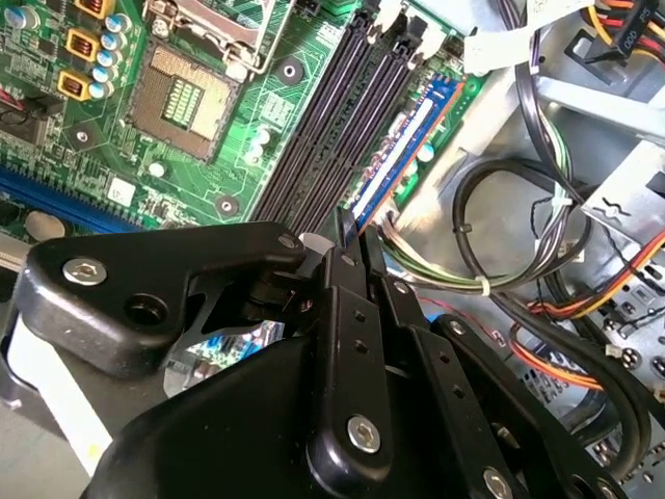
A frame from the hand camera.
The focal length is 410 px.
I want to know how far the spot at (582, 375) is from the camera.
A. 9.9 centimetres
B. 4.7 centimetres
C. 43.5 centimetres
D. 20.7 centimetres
D. 20.7 centimetres
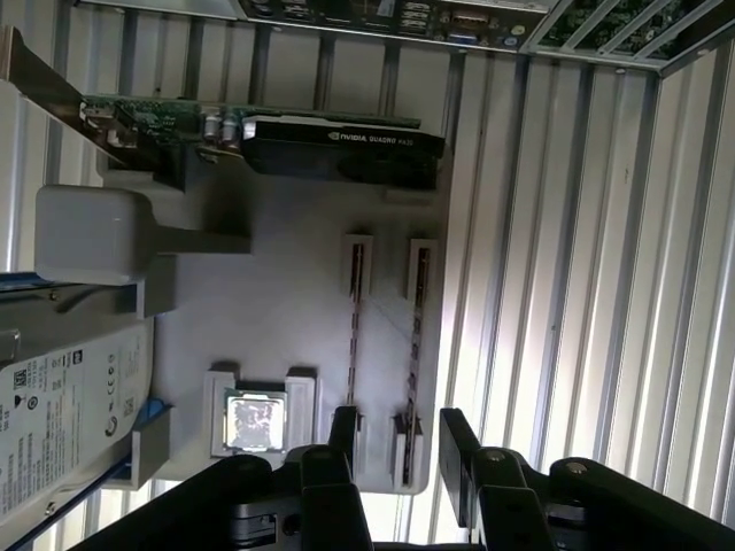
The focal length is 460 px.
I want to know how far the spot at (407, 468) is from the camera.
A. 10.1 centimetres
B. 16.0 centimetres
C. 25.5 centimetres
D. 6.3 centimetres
C. 25.5 centimetres
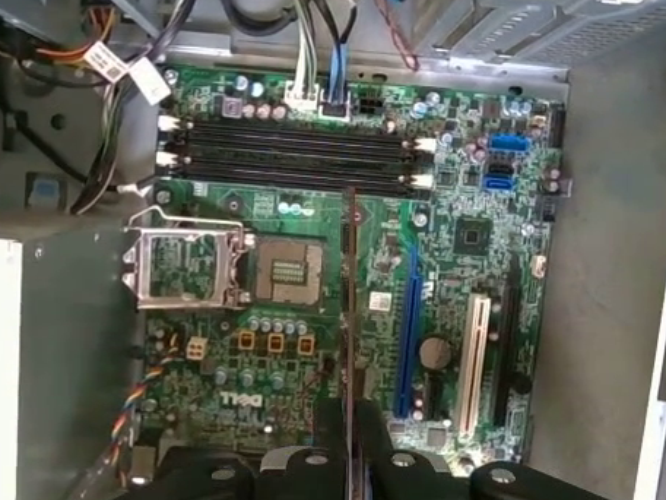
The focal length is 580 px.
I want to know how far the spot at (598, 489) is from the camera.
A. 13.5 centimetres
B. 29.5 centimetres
B. 29.5 centimetres
